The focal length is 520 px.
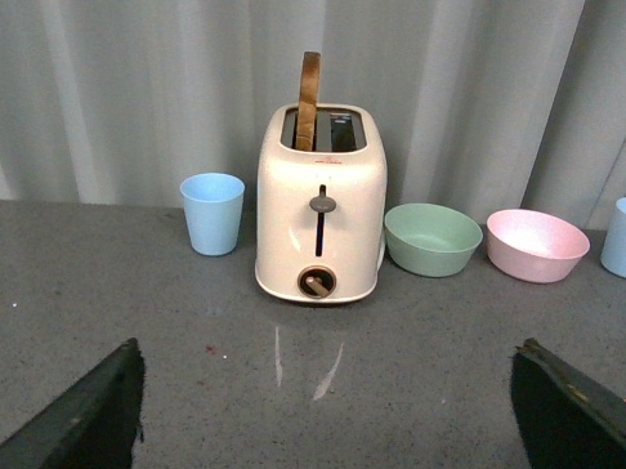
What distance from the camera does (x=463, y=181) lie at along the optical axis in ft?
2.410

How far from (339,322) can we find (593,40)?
1.469 ft

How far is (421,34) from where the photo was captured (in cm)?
62.0

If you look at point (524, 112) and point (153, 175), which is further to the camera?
point (153, 175)

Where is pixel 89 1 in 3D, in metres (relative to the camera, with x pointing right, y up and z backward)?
(-0.268, 0.279, -0.604)

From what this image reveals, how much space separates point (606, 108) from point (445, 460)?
48.0 centimetres

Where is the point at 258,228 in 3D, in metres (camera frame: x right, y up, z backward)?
(-0.058, 0.006, -0.536)

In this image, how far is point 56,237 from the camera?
65.5 centimetres

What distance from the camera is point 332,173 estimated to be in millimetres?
482

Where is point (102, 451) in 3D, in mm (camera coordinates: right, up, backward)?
(-33, -34, -77)

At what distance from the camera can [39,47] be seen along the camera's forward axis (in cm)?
63.7

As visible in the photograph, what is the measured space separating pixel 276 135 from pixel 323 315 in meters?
0.198

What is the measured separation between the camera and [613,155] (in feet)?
2.243

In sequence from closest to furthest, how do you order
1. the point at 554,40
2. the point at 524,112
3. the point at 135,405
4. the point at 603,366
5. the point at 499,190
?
the point at 135,405 → the point at 603,366 → the point at 554,40 → the point at 524,112 → the point at 499,190

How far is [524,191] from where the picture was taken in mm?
736

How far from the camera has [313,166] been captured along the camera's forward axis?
1.585ft

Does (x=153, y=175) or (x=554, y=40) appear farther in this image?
(x=153, y=175)

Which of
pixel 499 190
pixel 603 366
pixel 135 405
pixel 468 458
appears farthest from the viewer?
pixel 499 190

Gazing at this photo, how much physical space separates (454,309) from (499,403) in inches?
5.27

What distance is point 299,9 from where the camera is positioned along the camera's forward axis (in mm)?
612

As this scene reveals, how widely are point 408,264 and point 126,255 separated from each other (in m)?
0.348

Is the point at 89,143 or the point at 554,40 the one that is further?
the point at 89,143

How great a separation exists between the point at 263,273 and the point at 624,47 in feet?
1.586
